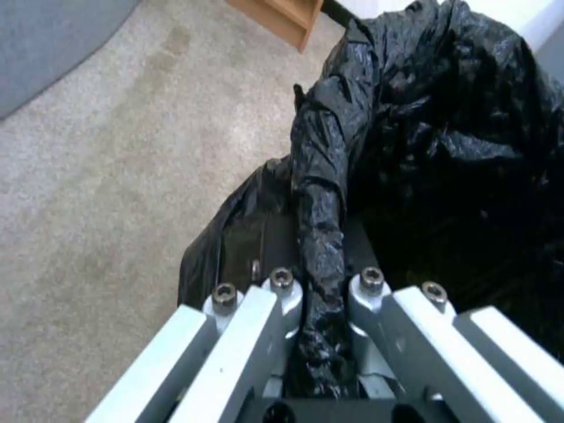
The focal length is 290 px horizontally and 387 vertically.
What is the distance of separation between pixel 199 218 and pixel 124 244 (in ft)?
0.37

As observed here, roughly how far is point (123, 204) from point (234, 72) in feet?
1.23

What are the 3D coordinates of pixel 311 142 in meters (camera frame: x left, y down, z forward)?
(-0.012, -0.020, 0.111)

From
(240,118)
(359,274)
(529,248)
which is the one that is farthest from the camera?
(240,118)

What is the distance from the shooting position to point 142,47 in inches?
23.20

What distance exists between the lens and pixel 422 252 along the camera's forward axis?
220 mm

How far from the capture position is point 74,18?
0.45 m

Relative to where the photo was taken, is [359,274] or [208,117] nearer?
[359,274]

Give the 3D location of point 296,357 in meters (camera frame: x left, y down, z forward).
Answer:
(-0.004, 0.032, 0.085)

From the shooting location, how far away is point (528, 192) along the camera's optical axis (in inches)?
7.27

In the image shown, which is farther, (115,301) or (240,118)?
(240,118)

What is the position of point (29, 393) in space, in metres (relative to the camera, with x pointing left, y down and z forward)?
(0.256, 0.139, 0.291)

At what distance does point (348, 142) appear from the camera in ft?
0.39

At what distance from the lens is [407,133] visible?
17.4 cm

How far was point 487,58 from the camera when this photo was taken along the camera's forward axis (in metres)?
0.15

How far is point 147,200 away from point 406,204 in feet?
1.24

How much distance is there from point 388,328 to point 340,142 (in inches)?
2.24

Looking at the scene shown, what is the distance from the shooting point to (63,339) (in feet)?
1.05

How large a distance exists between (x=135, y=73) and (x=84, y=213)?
0.26 metres

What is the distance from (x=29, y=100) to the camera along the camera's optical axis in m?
0.42

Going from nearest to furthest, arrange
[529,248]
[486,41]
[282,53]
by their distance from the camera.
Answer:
[486,41] → [529,248] → [282,53]

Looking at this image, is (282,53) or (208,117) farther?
(282,53)

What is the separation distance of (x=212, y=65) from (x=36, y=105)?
338 mm
